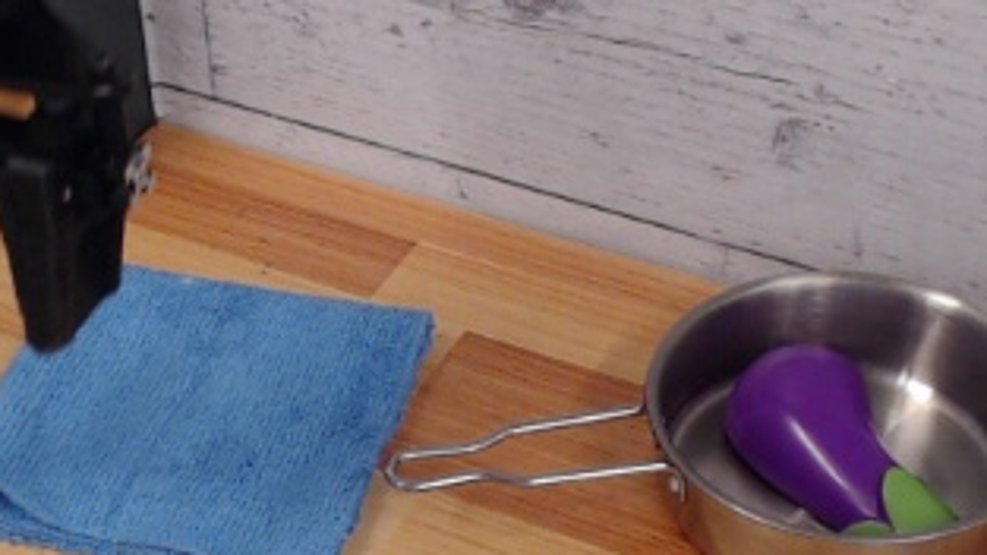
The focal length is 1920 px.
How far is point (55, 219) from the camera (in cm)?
37.8
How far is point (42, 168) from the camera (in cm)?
37.2
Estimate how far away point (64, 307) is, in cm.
39.6
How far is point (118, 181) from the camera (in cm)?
37.6
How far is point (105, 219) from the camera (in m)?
0.41
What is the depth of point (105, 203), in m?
0.38
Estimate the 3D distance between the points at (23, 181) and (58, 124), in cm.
1.3
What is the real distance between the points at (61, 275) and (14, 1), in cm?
5.6
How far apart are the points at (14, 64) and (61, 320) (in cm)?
5.4
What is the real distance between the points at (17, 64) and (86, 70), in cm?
1.4
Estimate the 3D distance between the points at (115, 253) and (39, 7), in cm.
5.4
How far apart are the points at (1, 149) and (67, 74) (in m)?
0.03
